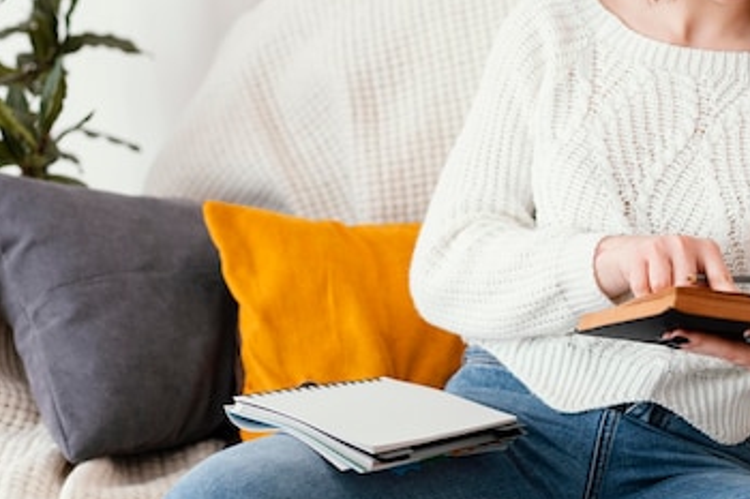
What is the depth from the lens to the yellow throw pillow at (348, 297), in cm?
162.3
